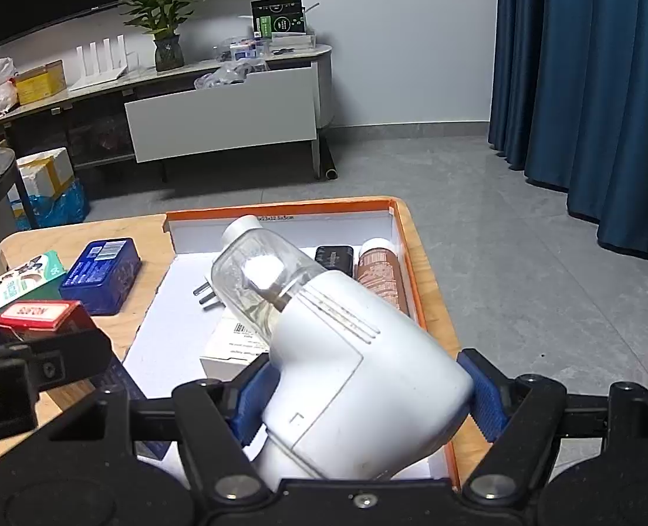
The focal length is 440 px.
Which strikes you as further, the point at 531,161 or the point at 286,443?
the point at 531,161

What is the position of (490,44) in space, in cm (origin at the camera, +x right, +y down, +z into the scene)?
(69.9, -94.5, 161.5)

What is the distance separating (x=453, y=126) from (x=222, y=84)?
1069mm

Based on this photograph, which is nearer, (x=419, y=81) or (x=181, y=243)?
(x=181, y=243)

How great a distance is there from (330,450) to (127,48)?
6.219ft

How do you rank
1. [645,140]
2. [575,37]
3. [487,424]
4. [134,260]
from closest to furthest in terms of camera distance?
[487,424] < [134,260] < [645,140] < [575,37]

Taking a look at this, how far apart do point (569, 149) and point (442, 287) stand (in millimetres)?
764

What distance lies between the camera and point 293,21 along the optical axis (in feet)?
4.833

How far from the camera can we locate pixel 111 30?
147.5 centimetres

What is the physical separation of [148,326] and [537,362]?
0.722m

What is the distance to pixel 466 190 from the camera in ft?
4.700

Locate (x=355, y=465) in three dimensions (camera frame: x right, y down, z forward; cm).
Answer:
(0.7, 5.0, 10.0)

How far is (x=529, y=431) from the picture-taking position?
69 millimetres

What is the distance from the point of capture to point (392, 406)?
10.0cm

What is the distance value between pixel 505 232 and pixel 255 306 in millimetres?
1198

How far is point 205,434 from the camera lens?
0.075m

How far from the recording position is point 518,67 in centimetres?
138.2

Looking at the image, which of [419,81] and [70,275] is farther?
[419,81]

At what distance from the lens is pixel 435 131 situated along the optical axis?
1852mm

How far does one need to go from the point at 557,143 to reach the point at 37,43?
2167 millimetres

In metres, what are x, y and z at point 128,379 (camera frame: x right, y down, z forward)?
(-0.084, 0.049, 0.170)

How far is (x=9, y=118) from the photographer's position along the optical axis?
4.237ft

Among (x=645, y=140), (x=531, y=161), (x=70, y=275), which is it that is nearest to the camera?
(x=70, y=275)
